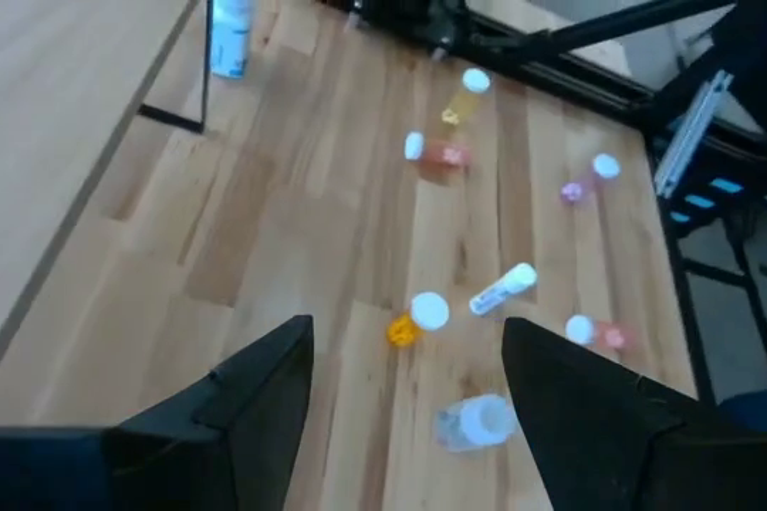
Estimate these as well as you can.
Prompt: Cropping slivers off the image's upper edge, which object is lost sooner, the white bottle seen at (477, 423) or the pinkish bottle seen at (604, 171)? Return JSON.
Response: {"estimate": "the pinkish bottle"}

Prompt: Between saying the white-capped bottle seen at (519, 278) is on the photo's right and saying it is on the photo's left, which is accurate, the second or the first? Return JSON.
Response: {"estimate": "the first"}

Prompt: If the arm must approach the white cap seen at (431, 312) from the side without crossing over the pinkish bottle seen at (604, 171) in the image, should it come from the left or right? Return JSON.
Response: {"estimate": "left"}

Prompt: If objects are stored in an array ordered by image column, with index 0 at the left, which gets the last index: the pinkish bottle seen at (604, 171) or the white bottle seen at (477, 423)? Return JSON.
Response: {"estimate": "the pinkish bottle"}

